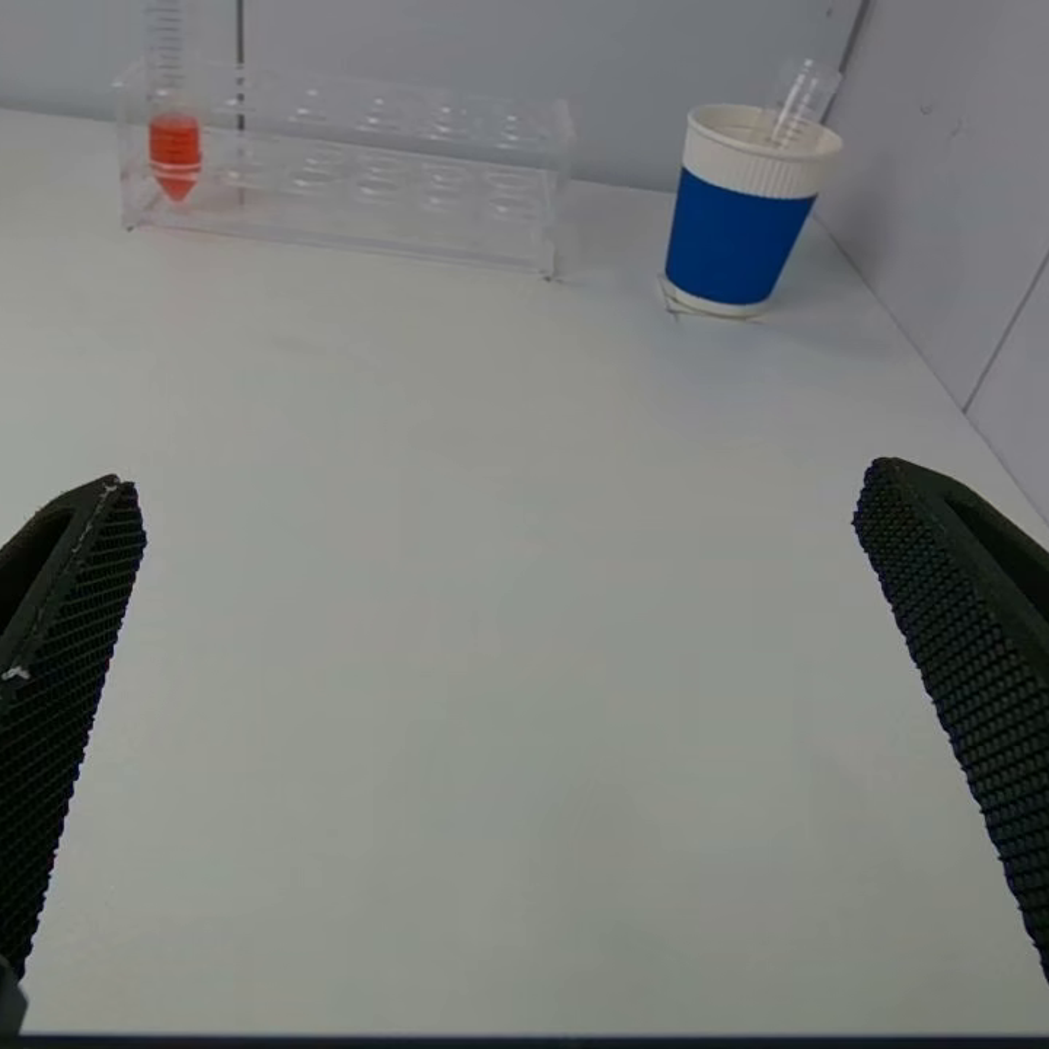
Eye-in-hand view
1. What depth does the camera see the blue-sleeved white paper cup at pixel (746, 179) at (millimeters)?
Approx. 452 millimeters
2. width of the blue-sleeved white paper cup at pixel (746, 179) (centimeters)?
Approx. 6.3 centimeters
